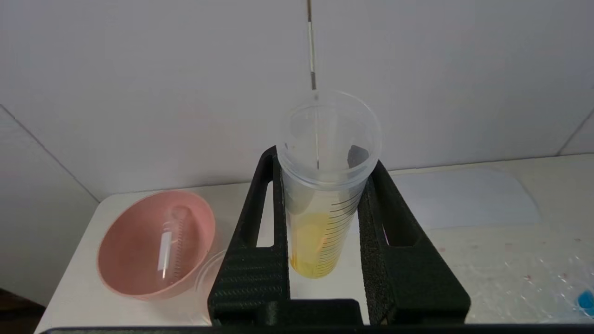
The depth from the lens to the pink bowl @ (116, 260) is 391 mm.
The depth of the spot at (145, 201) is 426 mm.
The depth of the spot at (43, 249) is 651 mm.
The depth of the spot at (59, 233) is 608 mm.
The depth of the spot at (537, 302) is 352 mm.
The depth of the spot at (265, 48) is 344 mm.
